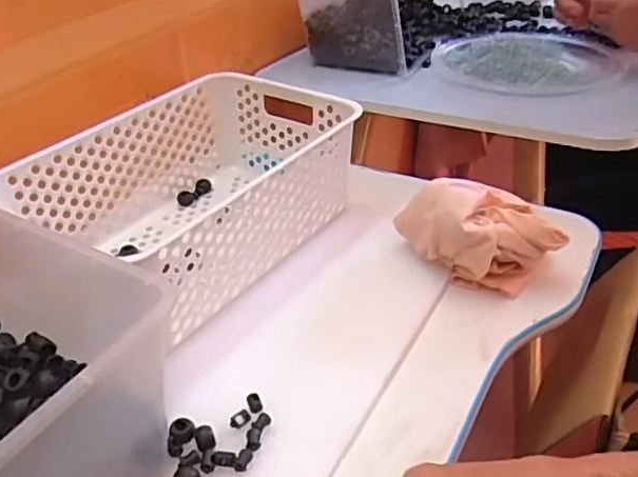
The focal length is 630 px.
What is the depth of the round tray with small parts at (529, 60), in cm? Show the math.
Endpoints: (430, 59), (627, 67)
True span ≈ 25.6 cm
Apparent span = sqrt((627 - 430)^2 + (67 - 59)^2) = 197 px
Depth = focal length * true span / apparent span = 630 * 25.6 / 197 = 81.9 cm
